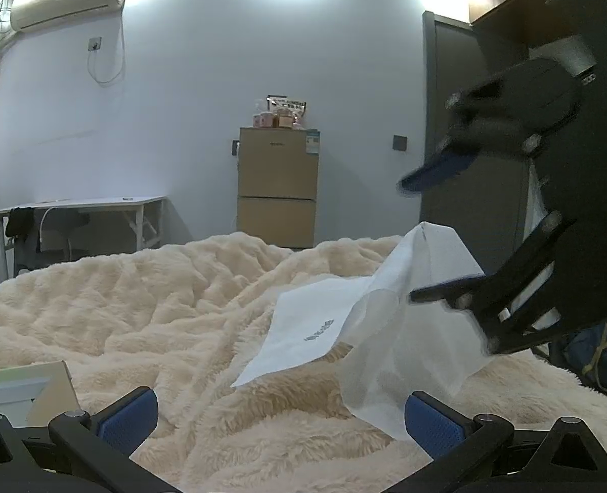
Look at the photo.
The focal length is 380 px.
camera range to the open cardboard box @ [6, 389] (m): 0.309
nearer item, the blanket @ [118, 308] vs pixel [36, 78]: blanket @ [118, 308]
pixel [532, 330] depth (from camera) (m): 0.126
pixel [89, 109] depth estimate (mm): 2241
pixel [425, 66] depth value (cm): 230.1
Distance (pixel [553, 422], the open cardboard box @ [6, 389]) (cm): 56.2
